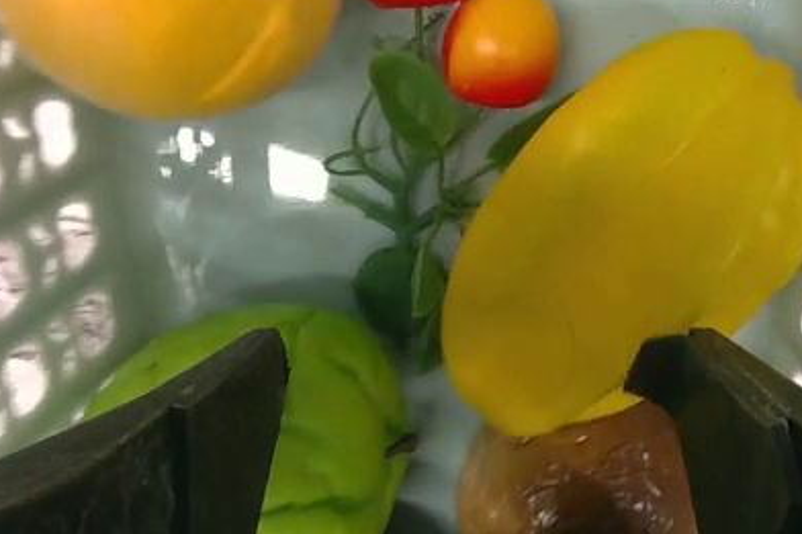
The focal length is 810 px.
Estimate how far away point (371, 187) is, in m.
0.193
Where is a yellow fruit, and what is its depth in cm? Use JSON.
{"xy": [657, 209], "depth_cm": 15.5}
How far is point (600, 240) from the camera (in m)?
0.157
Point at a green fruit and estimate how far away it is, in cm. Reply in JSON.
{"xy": [348, 434], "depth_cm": 16.6}
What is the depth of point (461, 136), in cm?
18.6
